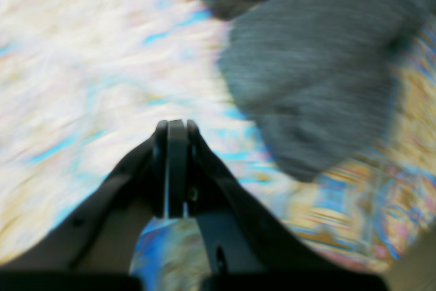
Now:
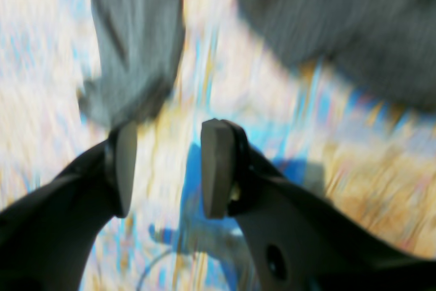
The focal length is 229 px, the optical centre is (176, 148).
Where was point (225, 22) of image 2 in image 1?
[107, 81]
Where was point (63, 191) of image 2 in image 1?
on the gripper
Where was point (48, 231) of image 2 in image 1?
on the gripper
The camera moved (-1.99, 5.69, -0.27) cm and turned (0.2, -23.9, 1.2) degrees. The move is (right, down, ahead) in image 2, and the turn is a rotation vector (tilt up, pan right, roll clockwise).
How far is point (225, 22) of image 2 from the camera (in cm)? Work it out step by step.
Match in image 1: (107, 81)
Lens distortion: small
With the camera's turn undone = (107, 81) rotated by (-0.2, 23.9, -1.2) degrees = (203, 85)
Disparity in y = 85 - 22 = 63 px
Pixels from centre = 85 - 148 = -63 px
Depth = (focal length · move down - pixels from centre · move ahead) / disparity = (229 · 5.69 - (-63) · (-0.27)) / 63 = (1303.01 - 17.01) / 63 = 1286 / 63 = 20.4 cm
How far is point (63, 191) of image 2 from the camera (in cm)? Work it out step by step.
Match in image 1: it moves with the camera, so can't triangulate
Depth ≈ 6.9 cm
